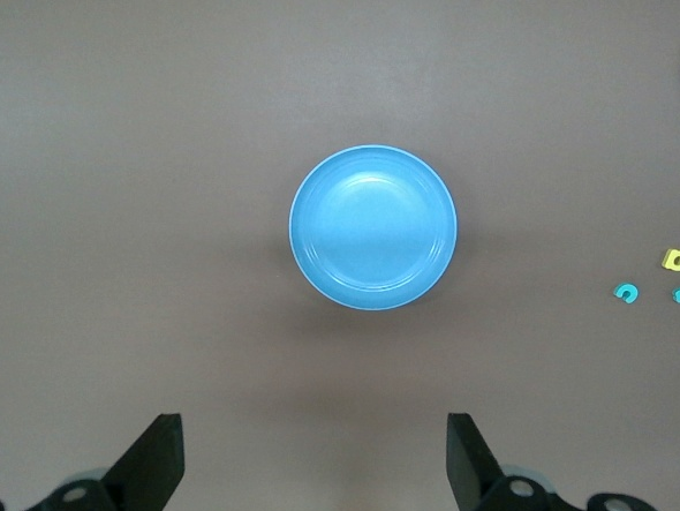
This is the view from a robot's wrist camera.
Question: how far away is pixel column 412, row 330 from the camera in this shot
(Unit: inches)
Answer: 22.6

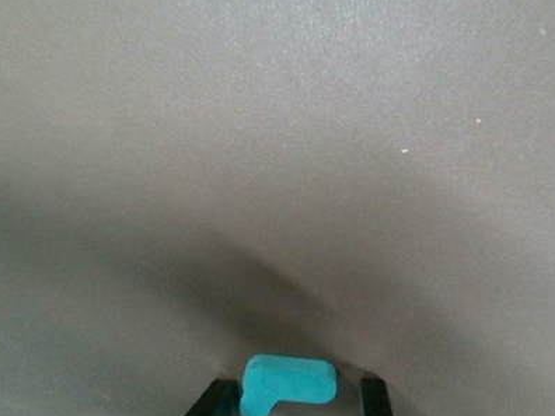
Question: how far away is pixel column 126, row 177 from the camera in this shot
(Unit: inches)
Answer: 5.7

